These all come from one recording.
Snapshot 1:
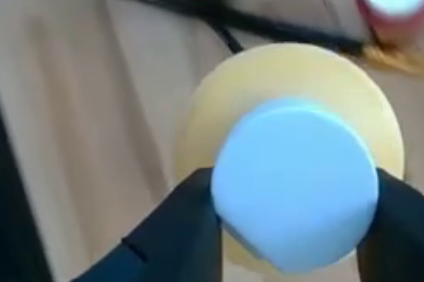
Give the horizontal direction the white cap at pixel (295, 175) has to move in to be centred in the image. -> left
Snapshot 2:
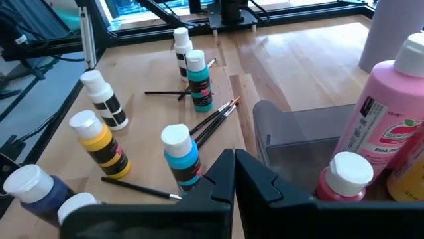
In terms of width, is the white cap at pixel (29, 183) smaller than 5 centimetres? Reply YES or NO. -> YES
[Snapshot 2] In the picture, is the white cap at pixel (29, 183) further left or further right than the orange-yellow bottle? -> left
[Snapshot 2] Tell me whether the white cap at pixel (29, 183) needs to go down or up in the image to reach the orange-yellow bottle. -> up
